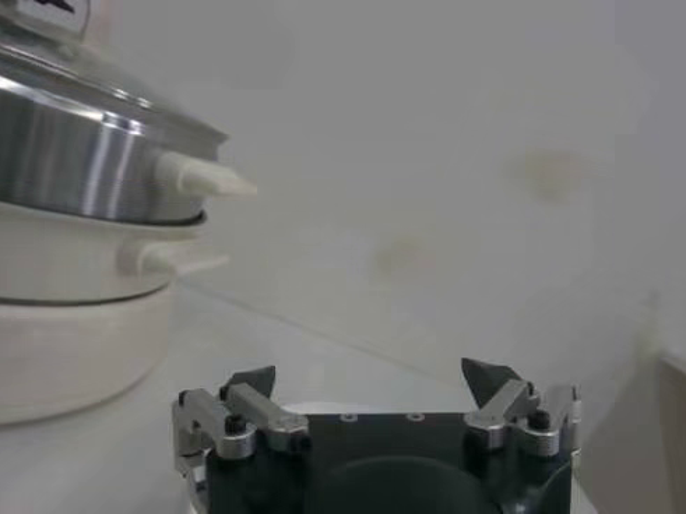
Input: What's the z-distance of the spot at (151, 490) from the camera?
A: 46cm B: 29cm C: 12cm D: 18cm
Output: B
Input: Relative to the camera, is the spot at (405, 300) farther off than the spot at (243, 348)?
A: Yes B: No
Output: A
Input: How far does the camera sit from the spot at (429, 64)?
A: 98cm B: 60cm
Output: B
